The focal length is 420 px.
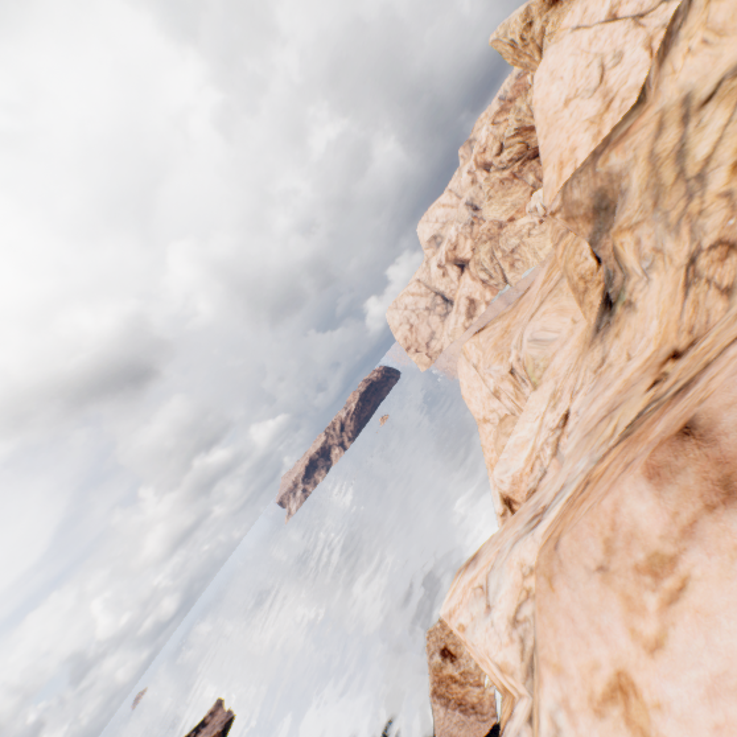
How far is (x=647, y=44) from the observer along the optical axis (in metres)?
18.8

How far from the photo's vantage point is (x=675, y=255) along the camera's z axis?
365 inches

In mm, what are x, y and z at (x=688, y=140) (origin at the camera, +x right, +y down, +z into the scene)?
(7626, -5378, 10027)

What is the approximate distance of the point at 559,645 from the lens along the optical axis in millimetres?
3892

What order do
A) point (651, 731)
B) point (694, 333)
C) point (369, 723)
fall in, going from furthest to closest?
point (369, 723) → point (694, 333) → point (651, 731)

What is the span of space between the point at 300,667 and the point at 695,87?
88883 mm

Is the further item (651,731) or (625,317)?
(625,317)

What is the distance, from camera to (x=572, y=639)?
3.77 m

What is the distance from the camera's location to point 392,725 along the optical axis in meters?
41.8

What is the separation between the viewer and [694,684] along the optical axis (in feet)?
8.50

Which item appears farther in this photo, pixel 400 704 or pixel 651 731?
pixel 400 704

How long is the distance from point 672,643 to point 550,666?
1463mm

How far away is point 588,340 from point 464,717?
3499 cm

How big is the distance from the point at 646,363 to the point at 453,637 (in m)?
42.1

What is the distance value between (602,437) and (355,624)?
228 feet

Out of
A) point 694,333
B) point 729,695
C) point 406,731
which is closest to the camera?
point 729,695

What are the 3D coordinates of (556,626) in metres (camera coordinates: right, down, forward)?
(1.85, 2.53, 4.00)

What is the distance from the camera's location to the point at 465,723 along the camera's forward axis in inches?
1314

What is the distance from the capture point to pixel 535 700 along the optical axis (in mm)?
4514

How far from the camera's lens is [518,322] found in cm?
2636

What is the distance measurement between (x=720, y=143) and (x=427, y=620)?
53408 mm

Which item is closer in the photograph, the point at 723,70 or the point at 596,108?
the point at 723,70

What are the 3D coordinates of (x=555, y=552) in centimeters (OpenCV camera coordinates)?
(199, 195, 434)
